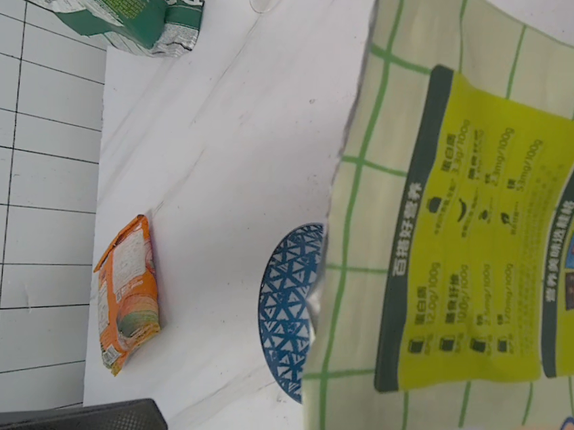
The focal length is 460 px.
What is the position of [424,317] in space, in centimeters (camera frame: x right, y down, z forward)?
(3.1, 2.2, 9.9)

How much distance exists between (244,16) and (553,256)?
19.08 inches

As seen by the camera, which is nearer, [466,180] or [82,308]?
[466,180]

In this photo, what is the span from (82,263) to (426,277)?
781mm

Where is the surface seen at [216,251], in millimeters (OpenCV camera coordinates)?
(-71, 36, 526)

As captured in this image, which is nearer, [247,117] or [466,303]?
[466,303]

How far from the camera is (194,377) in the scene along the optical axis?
0.53 m

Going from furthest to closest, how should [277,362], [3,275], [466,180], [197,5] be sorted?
[3,275] > [197,5] > [277,362] > [466,180]

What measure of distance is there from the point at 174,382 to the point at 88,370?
24.6 cm

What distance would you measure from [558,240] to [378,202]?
73mm

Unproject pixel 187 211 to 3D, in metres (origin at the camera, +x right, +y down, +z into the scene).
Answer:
(-0.111, -0.004, 0.582)

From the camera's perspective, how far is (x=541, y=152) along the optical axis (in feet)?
0.38

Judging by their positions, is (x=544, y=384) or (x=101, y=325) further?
(x=101, y=325)

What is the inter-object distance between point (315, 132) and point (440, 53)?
0.33 meters

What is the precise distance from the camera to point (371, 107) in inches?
3.51

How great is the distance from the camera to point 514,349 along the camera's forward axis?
118 millimetres

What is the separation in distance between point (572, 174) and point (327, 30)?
0.34 m

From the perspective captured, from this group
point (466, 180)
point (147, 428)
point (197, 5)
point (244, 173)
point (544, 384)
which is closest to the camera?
point (466, 180)

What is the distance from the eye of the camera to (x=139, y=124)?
710mm

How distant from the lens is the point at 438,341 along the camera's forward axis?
10.1 cm

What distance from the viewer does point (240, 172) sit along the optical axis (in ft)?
1.67

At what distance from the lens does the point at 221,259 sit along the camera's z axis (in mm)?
518

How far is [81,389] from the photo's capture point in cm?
80.3
